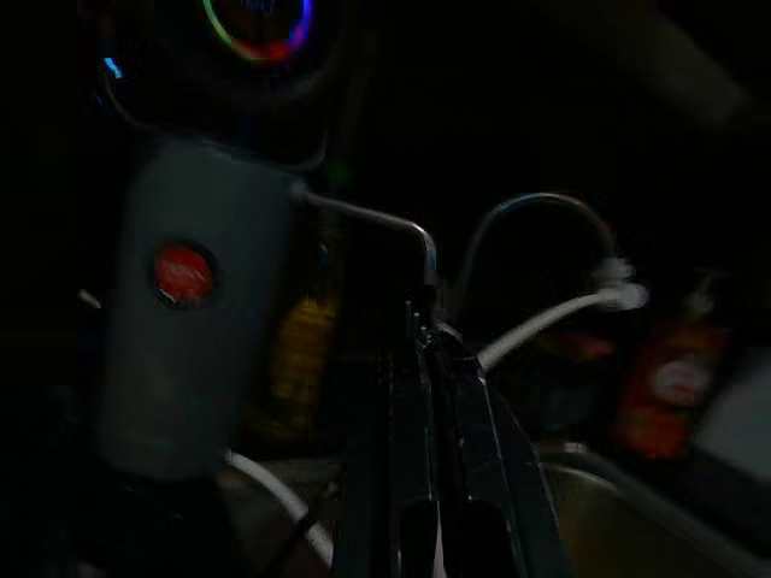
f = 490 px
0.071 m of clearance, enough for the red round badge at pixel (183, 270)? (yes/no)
Yes
